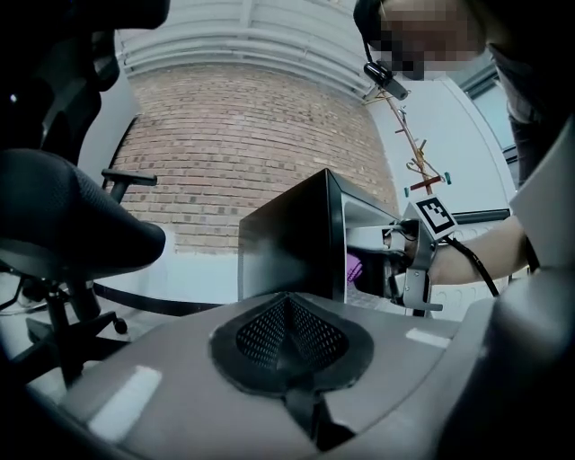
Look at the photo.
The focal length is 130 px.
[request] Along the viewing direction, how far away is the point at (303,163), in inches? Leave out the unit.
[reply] 36.8
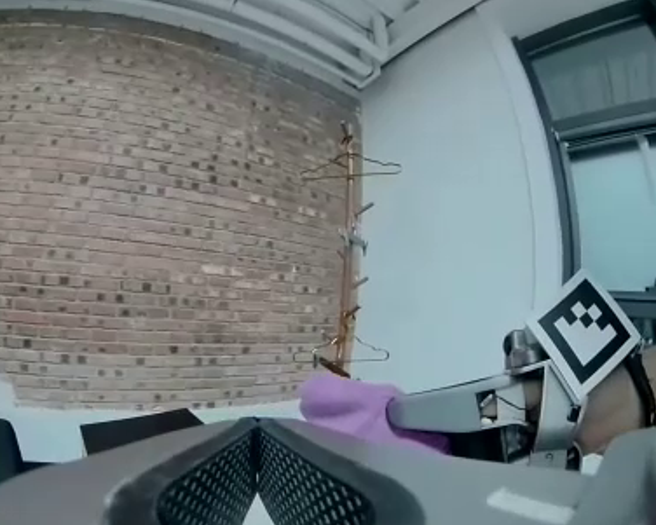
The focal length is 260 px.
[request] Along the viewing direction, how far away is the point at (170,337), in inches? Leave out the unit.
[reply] 40.3
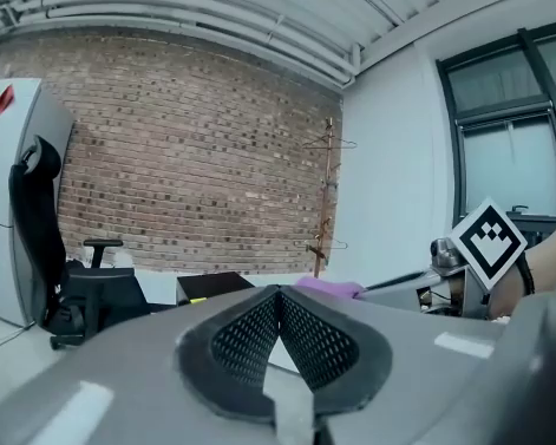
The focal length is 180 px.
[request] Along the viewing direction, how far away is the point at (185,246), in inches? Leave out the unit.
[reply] 52.8
